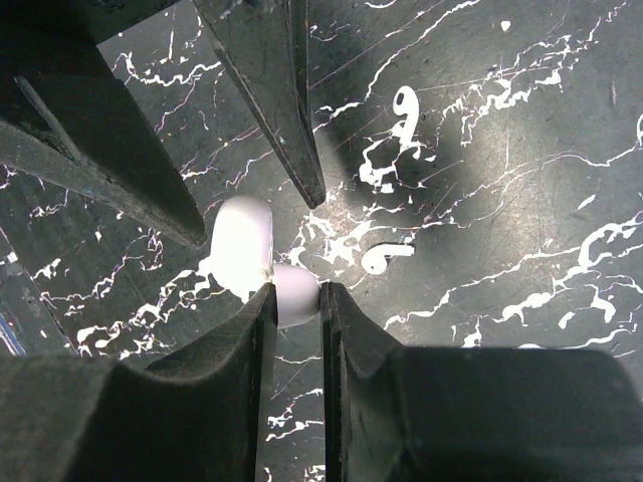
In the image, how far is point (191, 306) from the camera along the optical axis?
0.306 m

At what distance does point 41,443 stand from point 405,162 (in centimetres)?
22.5

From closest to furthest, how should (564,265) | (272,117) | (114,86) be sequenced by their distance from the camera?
(272,117) < (114,86) < (564,265)

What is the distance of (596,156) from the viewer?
0.204m

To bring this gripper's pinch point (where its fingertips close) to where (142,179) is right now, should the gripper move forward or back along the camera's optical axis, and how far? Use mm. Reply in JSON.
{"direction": "back", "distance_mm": 24}

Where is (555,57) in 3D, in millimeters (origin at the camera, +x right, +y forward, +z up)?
(119, 199, 95)

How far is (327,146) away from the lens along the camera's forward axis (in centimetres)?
24.4

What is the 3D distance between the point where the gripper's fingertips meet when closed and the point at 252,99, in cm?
7.3

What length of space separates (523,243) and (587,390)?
0.704ft

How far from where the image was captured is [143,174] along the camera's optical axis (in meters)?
0.127

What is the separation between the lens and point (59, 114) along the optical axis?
101mm

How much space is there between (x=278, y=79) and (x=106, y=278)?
0.290m

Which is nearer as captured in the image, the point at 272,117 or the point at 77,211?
the point at 272,117

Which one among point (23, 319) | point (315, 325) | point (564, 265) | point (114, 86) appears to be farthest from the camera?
point (23, 319)

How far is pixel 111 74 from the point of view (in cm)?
13.2

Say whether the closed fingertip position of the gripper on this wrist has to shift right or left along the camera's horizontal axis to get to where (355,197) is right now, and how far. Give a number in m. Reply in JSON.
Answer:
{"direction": "right", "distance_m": 0.029}

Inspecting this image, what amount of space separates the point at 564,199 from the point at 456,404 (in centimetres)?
22.2

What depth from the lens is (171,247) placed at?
298mm

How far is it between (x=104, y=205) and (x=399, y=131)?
0.758 feet

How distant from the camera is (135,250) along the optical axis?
309 mm

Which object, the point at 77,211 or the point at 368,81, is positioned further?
the point at 77,211

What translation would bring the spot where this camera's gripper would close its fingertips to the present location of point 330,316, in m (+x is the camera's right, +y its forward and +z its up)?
(0.010, -0.044, -0.002)

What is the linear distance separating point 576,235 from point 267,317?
191 millimetres

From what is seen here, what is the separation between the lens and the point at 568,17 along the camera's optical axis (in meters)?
0.194

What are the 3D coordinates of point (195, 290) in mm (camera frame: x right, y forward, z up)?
(-97, 301, -35)

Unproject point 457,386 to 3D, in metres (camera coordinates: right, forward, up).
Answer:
(0.011, 0.032, -0.012)

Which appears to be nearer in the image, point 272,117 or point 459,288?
point 272,117
